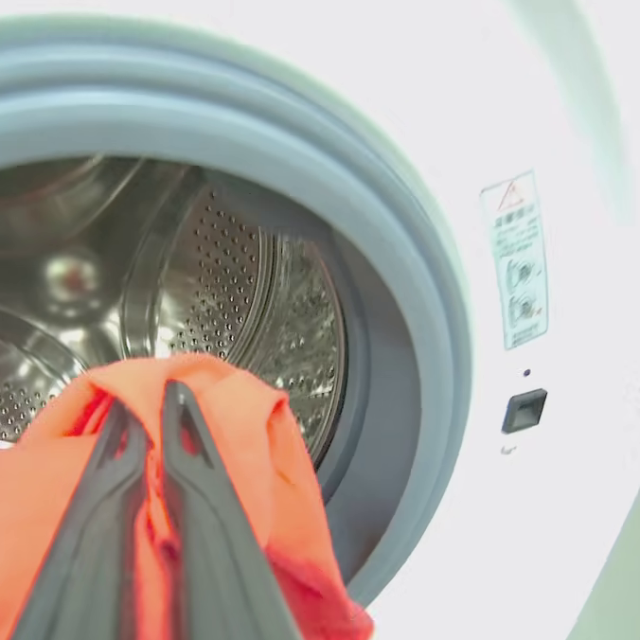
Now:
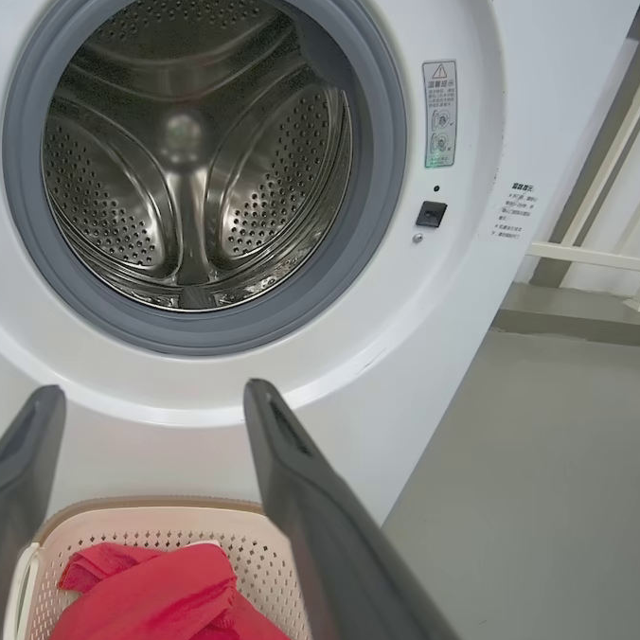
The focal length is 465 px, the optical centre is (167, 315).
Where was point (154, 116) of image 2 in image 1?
[27, 270]
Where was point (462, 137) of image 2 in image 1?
[560, 287]
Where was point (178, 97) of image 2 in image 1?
[49, 239]
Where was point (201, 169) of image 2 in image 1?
[110, 314]
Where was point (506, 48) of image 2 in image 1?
[636, 131]
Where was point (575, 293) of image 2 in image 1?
hidden
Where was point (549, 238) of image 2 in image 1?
hidden
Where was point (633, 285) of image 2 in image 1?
hidden
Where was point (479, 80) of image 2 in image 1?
[578, 189]
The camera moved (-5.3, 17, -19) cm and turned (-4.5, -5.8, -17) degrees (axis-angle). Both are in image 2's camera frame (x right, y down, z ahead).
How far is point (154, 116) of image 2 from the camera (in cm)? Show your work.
In image 1: (27, 270)
Lens distortion: small
Without the rotation = (27, 270) rotated by (4.5, 5.8, 17) degrees = (99, 203)
Disparity in y = 203 - 116 = 87 px
Pixels from centre = 203 - 315 = -112 px
Depth = (focal length × move down - pixels from centre × move ahead) / disparity = (465 × 17 - (-112) × (-19)) / 87 = (7905 - 2128) / 87 = 5777 / 87 = 66.4 cm
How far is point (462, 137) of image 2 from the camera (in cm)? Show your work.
In image 1: (560, 287)
Lens distortion: too large to triangulate
Estimated depth ≈ 36.7 cm
